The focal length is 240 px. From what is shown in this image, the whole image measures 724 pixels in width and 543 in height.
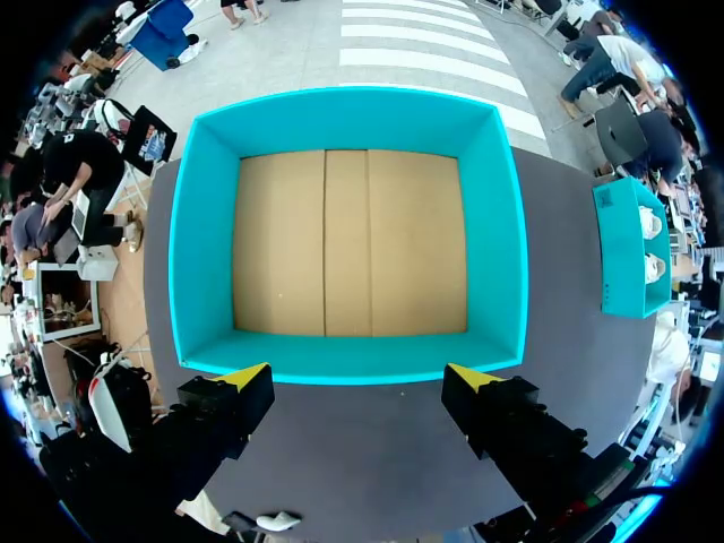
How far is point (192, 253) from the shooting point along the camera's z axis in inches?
9.13

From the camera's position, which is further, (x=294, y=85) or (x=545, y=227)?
(x=294, y=85)

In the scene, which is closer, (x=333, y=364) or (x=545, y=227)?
(x=333, y=364)

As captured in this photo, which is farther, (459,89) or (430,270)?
(459,89)

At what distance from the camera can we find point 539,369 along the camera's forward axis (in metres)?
0.343

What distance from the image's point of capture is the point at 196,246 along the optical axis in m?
0.238

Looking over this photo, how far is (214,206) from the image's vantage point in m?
0.273

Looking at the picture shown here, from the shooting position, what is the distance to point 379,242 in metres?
0.333

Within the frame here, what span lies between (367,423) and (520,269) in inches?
12.60

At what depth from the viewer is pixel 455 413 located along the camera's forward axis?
0.090 metres

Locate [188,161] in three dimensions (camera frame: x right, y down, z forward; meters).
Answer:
(-0.198, -0.135, 0.200)

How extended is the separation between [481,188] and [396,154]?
5.50 inches

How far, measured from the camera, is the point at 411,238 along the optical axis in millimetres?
333

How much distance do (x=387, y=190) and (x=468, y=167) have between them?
0.424ft

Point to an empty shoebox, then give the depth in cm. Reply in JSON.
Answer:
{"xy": [498, 226], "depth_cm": 24.2}

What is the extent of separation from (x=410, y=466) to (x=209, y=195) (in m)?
0.557

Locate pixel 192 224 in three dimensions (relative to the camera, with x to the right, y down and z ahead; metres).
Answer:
(-0.198, -0.063, 0.229)

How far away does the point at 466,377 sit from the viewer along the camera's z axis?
8.7 centimetres
